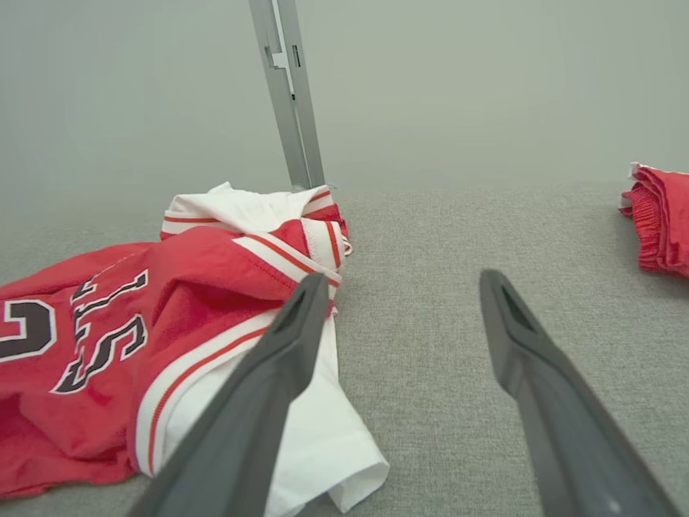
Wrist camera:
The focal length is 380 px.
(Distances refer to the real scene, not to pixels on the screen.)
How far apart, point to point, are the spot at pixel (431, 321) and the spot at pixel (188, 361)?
Looks like 143 mm.
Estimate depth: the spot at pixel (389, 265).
Around 302 mm.
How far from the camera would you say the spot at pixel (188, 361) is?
Its depth is about 191 mm.
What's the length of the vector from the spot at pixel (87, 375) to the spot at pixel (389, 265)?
The distance is about 208 mm.
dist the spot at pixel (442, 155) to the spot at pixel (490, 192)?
Roughly 366 mm.
